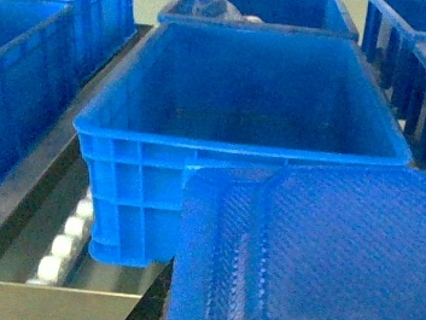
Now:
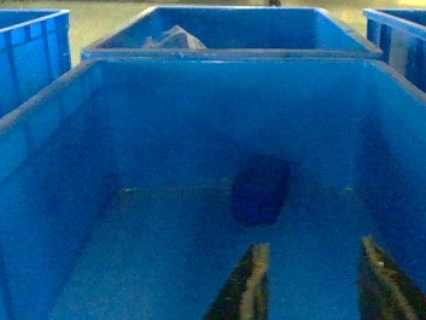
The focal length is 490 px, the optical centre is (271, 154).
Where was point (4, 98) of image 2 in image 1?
[94, 37]
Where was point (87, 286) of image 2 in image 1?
hidden
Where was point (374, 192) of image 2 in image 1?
[338, 126]
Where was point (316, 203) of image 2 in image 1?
[302, 130]
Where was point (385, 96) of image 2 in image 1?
[350, 65]
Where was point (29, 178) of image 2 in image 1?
[140, 92]
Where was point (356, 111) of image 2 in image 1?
[335, 73]
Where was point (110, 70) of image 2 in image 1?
[178, 30]
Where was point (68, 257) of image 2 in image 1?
hidden
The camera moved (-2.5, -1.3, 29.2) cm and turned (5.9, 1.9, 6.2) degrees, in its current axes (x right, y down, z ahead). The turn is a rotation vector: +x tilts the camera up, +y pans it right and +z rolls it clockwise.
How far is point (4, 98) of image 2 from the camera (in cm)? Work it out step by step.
In image 1: (94, 37)
Lens distortion: small
Without the rotation = (94, 37) rotated by (-5.9, -1.9, -6.2) degrees = (70, 108)
Disparity in x = 70 - 4 = 66 px
Pixels from centre = 70 - 271 = -201 px
Depth = (focal length * move right - pixels from centre * move ahead) / disparity = (490 * (-2.5) - (-201) * 29.2) / 66 = (-1225 - (-5869.2)) / 66 = 4644.2 / 66 = 70.4 cm
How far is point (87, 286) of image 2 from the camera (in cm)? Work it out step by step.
In image 1: hidden, so can't triangulate
Depth by eye ≈ 41.3 cm
